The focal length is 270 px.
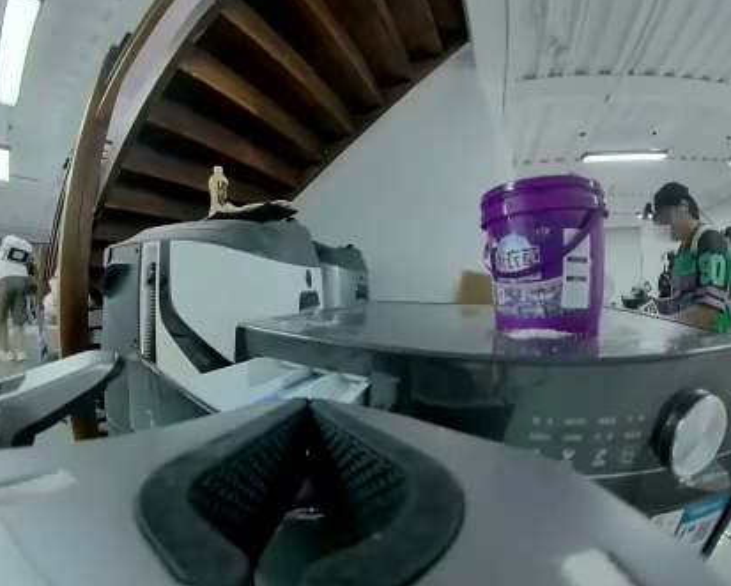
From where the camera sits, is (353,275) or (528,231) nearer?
(528,231)

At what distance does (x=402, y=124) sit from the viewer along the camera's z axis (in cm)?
161.3

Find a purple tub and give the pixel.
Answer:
(542, 257)

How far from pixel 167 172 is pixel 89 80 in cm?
129.2

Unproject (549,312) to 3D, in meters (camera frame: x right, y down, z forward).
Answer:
(0.206, 0.024, 0.282)

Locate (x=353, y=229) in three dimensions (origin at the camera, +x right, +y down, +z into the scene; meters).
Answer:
(-0.075, -0.422, 1.750)

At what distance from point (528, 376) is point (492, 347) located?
44 millimetres

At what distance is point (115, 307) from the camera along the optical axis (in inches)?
22.42

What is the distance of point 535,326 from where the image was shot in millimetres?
294

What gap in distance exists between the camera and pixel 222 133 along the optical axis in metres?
1.15

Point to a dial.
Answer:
(696, 434)

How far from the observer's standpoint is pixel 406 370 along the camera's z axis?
9.20 inches

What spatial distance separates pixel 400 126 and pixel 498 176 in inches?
27.55

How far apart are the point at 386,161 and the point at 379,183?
0.500ft

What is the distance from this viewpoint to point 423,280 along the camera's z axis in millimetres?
1635

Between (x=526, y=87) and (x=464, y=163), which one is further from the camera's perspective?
(x=526, y=87)

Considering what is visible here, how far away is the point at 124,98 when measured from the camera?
0.88 metres

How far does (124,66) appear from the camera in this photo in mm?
705

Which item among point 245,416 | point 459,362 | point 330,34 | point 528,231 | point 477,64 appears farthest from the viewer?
point 477,64
